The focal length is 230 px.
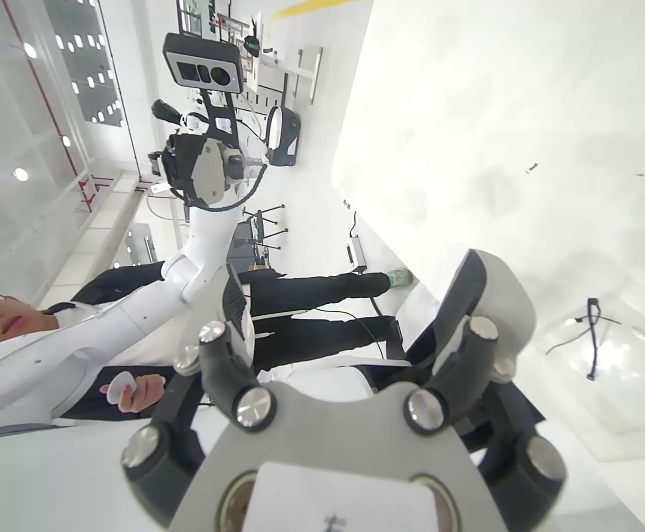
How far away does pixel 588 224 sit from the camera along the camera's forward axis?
20.8 centimetres

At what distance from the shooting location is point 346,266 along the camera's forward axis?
1940 millimetres

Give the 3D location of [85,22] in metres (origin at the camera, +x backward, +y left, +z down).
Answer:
(-3.770, 4.406, -3.889)

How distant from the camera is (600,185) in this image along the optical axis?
200mm

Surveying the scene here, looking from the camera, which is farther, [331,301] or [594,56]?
[331,301]

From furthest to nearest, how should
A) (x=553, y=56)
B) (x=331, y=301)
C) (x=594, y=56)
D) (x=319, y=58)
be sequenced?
(x=319, y=58)
(x=331, y=301)
(x=553, y=56)
(x=594, y=56)

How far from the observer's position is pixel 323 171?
88.80 inches

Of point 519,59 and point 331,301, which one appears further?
point 331,301

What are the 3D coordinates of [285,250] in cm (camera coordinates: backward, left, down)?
(-351.3, 88.0, 2.1)

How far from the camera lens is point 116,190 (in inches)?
184.06

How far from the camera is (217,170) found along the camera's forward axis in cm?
21.3

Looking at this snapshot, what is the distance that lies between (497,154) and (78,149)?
6.74 meters

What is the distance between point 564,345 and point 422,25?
487 mm

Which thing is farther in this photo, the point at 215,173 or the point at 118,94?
the point at 118,94

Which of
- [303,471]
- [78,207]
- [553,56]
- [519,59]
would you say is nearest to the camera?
[303,471]

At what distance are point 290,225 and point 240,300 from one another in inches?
128.14

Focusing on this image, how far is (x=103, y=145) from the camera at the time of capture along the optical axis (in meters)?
4.57

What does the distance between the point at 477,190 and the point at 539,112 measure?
93 millimetres

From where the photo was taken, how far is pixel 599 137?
19.9cm

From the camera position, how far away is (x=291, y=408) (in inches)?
2.28

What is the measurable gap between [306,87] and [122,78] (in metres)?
4.44

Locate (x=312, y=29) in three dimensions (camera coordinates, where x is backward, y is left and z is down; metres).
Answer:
(-2.285, 0.297, -2.231)

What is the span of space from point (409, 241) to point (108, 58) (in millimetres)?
6701
